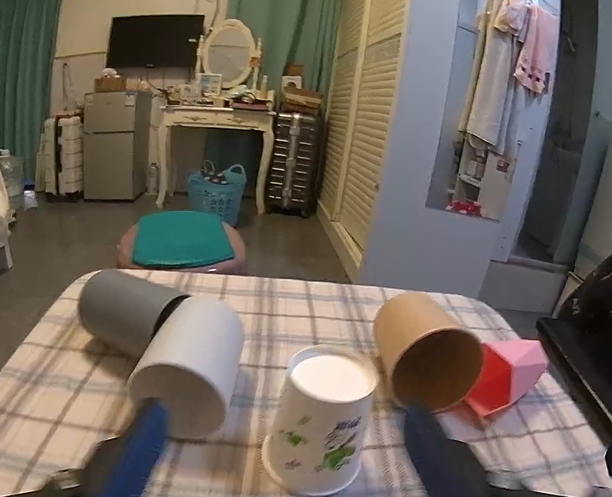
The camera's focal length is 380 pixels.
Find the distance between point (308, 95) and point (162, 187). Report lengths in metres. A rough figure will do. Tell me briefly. Just about 1.2 meters.
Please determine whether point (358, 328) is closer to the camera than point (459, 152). yes
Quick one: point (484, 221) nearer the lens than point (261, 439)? no
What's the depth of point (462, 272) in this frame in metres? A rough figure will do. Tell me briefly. About 1.6 meters from the camera.
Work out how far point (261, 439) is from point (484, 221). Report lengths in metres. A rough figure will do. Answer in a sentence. I get 1.5 meters.
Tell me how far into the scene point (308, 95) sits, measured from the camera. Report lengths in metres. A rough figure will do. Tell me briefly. Estimated at 2.4 meters.
